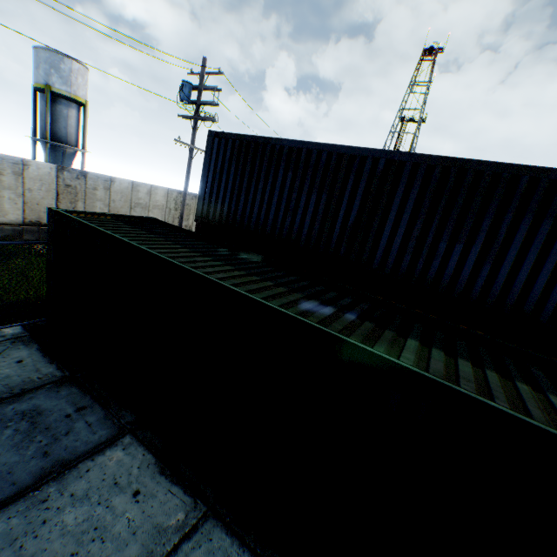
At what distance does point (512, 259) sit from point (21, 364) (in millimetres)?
10057

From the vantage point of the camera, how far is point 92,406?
16.6ft

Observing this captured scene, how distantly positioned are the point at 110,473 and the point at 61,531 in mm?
782

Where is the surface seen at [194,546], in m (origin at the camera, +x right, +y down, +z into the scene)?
(-1.04, 3.33, 3.45)

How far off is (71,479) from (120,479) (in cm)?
62

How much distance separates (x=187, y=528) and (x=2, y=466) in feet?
8.85

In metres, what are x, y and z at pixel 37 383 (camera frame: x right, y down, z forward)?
(-4.56, 1.99, 5.28)

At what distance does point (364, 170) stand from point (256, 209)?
329cm

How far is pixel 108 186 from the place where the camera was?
15.2 meters

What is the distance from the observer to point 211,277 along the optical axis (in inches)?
159

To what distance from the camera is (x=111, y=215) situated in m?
7.22

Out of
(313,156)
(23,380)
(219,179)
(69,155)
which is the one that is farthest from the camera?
(69,155)

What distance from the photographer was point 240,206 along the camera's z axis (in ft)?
28.8

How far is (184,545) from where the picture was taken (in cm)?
344

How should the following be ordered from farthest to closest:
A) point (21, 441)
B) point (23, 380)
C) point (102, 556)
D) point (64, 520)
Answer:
point (23, 380), point (21, 441), point (64, 520), point (102, 556)

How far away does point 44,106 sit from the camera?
85.4 ft

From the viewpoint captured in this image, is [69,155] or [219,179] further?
[69,155]

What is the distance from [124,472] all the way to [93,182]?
49.2ft

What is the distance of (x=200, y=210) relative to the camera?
31.5ft

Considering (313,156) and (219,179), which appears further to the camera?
(219,179)

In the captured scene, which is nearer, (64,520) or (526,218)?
(64,520)

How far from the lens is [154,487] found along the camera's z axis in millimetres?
3994

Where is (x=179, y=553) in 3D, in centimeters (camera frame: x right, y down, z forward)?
(-119, 331, 336)
